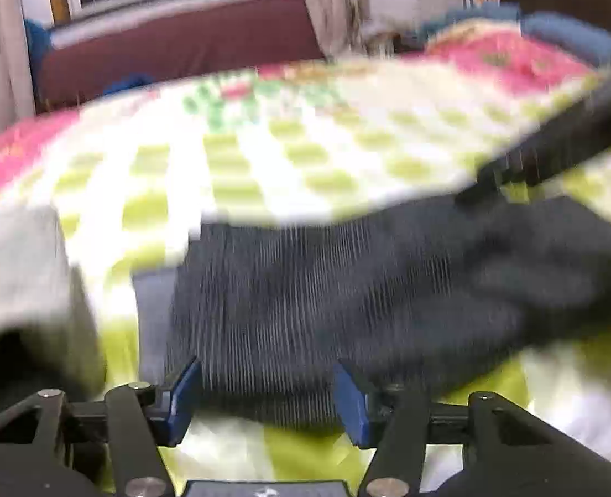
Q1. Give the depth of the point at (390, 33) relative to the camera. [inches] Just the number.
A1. 78.7

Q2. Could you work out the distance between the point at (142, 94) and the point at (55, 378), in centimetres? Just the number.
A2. 113.2

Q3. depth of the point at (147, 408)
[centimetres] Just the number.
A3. 9.2

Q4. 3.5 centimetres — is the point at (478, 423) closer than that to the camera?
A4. nope

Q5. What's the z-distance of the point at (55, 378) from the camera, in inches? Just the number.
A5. 8.5

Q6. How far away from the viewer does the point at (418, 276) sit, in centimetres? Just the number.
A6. 24.5

